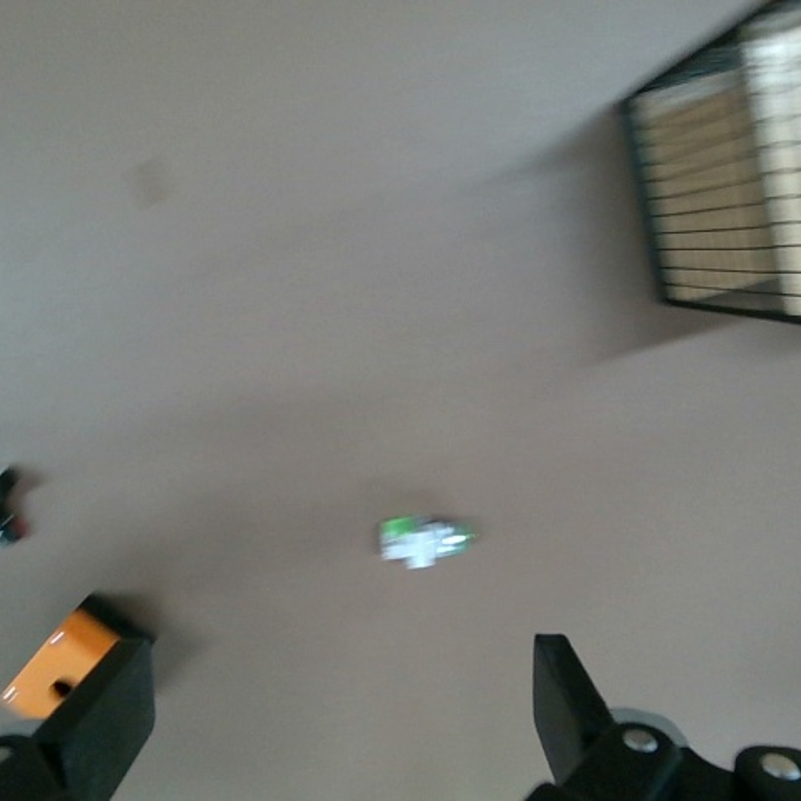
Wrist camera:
Before grasping the white cap near column 421, row 548, should you move the gripper right?
[A] No [B] Yes
[B] Yes
How far is the white cap near column 421, row 548 from where the picture was taken?
[A] 32 centimetres [B] 51 centimetres
[B] 51 centimetres
